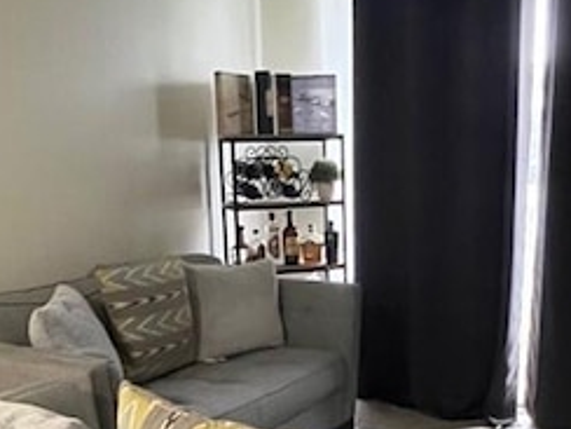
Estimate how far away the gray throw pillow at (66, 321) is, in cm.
258.0
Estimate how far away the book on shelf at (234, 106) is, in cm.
364.8
